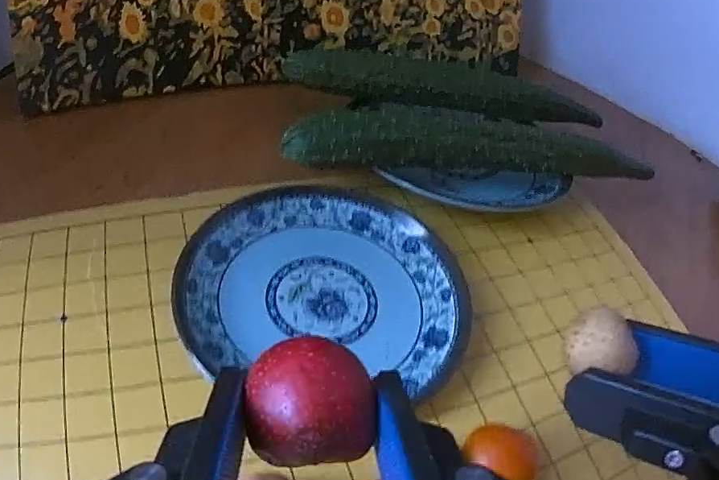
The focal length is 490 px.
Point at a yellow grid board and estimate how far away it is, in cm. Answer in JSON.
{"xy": [54, 373], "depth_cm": 20.8}
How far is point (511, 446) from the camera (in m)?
0.173
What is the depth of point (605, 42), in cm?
45.9
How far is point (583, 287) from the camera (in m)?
0.276
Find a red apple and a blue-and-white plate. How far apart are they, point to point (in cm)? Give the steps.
Red apple: pixel (309, 395), depth ≈ 10.3 cm
Blue-and-white plate: pixel (345, 267), depth ≈ 26.4 cm
Difference in the image plane ≈ 3.1 cm
Depth difference = 26.4 - 10.3 = 16.1 cm
Total distance = √(difference in the image plane² + depth difference²) = √(3.1² + 16.1²) = 16.4 cm
